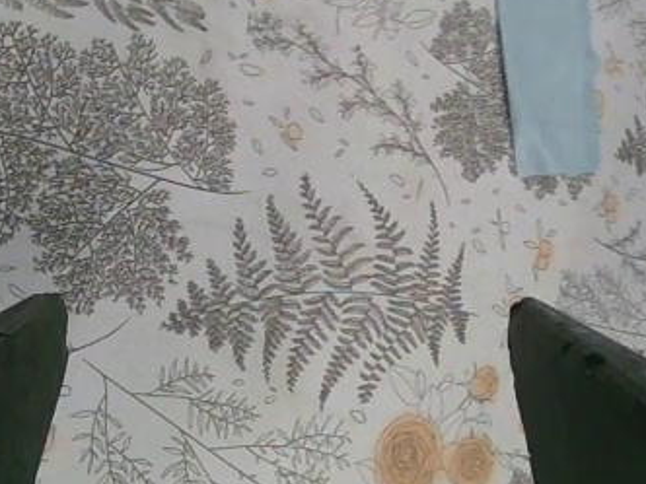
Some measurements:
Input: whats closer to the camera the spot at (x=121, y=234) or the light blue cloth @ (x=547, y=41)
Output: Pretty sure it's the spot at (x=121, y=234).
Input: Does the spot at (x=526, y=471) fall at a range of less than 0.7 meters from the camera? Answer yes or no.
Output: yes
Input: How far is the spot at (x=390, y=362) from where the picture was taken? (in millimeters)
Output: Maybe 353 millimeters.
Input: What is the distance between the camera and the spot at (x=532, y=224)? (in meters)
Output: Around 0.405 meters.
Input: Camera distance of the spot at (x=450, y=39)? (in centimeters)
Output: It's 37.4 centimeters away.
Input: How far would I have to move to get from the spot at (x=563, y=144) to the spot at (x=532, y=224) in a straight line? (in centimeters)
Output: My estimate is 4.9 centimeters.
